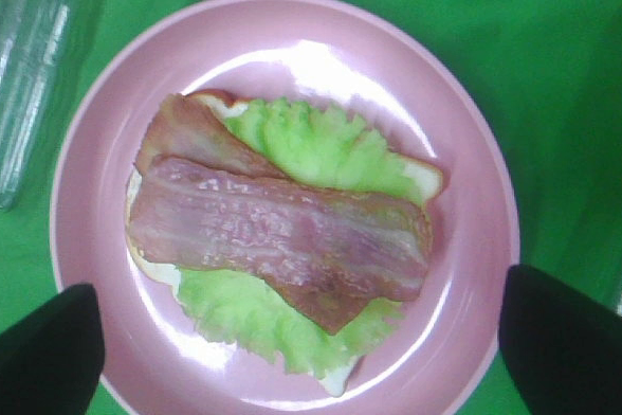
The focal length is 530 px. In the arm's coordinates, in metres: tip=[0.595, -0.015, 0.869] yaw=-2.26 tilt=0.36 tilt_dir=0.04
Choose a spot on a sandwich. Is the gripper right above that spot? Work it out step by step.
Sandwich: pixel (280, 216)
Where the gripper would land: (345, 228)
Offset right in the image ≈ -0.027 m
Offset up in the image ≈ 0.004 m
Image right, in the arm's axes = (cos(yaw), sin(yaw)) = (cos(-2.26), sin(-2.26)) = (-0.636, -0.772)
Image up, in the arm's axes = (-sin(yaw), cos(yaw)) = (0.772, -0.636)
Move = offset right × image right + offset up × image up = -0.027 × (-0.636, -0.772) + 0.004 × (0.772, -0.636) = (0.020, 0.018) m
New position = tip + move = (0.595, -0.015) + (0.020, 0.018) = (0.615, 0.003) m
Distance to move = √(0.020² + 0.018²) = 0.027 m
Lined up (within 0.02 m)? 0.027 ≥ 0.02, so no
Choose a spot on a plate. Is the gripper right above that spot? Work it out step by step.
Plate: pixel (271, 43)
Where the gripper would land: (345, 228)
Offset right in the image ≈ -0.037 m
Offset up in the image ≈ 0.078 m
Image right, in the arm's axes = (cos(yaw), sin(yaw)) = (cos(-2.26), sin(-2.26)) = (-0.636, -0.772)
Image up, in the arm's axes = (-sin(yaw), cos(yaw)) = (0.772, -0.636)
Move = offset right × image right + offset up × image up = -0.037 × (-0.636, -0.772) + 0.078 × (0.772, -0.636) = (0.084, -0.021) m
New position = tip + move = (0.595, -0.015) + (0.084, -0.021) = (0.679, -0.036) m
Distance to move = √(0.084² + (-0.021)²) = 0.087 m
Lined up (within 0.02 m)? 0.087 ≥ 0.02, so no
